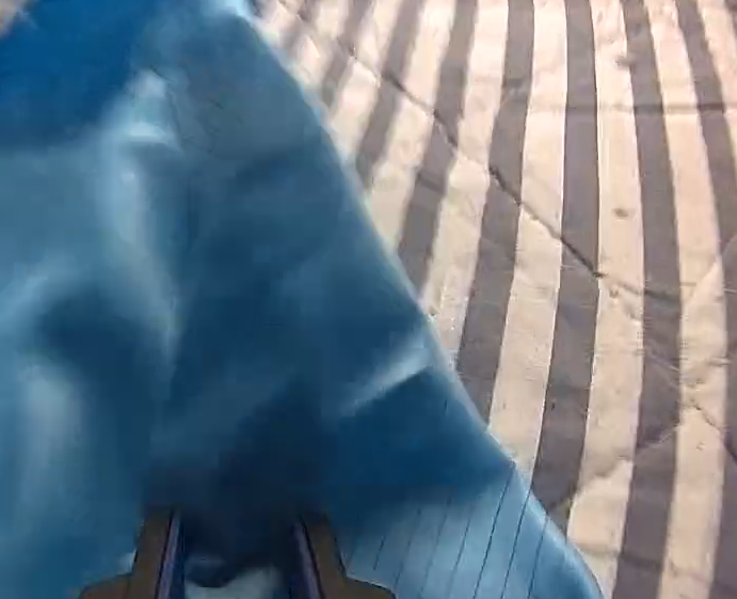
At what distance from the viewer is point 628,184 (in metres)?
0.183

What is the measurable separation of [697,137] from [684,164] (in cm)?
1.5

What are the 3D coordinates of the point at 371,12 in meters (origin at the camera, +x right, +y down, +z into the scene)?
(0.006, -0.117, 0.253)

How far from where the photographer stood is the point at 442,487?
11.8cm

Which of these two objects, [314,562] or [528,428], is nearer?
[314,562]

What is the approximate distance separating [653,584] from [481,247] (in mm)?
95

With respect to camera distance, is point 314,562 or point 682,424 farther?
point 682,424

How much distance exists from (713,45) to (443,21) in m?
0.107

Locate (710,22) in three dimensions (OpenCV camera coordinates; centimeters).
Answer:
(14.1, -10.8, 21.9)

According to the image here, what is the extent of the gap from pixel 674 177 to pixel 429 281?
8.6cm

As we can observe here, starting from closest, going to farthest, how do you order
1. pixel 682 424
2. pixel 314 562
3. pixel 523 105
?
pixel 314 562 < pixel 682 424 < pixel 523 105

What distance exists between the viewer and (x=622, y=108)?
200 mm

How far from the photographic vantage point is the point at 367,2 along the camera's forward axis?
0.843ft

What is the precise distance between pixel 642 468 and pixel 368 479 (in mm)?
66

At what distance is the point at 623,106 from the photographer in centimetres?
20.0

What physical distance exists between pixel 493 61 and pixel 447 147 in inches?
1.92

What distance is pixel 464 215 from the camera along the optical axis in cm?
18.3

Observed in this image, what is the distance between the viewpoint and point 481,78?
0.218 metres

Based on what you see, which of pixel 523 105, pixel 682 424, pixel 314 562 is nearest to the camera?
pixel 314 562

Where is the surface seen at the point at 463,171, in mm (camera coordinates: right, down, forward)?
(29, -38, 193)

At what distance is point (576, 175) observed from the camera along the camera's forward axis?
0.615 feet

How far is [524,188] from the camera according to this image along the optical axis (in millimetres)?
187
